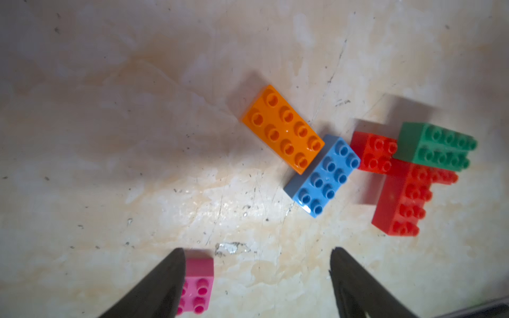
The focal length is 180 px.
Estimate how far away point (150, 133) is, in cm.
12.9
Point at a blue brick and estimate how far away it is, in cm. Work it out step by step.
Pixel: (311, 188)
Opposite edges: (298, 204), (347, 144)
Apparent size = sqrt((347 - 298)^2 + (204 - 144)^2) = 77 px
Real size: about 6.1 cm
Depth = focal length * real size / apparent size = 180 * 6.1 / 77 = 14.3 cm
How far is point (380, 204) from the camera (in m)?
0.174
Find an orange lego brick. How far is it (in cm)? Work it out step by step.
Pixel: (271, 117)
Opposite edges: (254, 101), (314, 157)
Apparent size = sqrt((314 - 254)^2 + (157 - 101)^2) = 82 px
Real size: about 6.4 cm
Depth = focal length * real size / apparent size = 180 * 6.4 / 82 = 14.0 cm
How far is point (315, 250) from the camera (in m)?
0.192
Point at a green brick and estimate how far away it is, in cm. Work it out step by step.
Pixel: (432, 146)
Opposite edges: (431, 166), (440, 127)
Apparent size = sqrt((440 - 431)^2 + (166 - 127)^2) = 40 px
Real size: about 3.2 cm
Depth = focal length * real size / apparent size = 180 * 3.2 / 40 = 14.4 cm
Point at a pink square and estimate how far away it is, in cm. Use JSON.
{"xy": [195, 298], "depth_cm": 14.4}
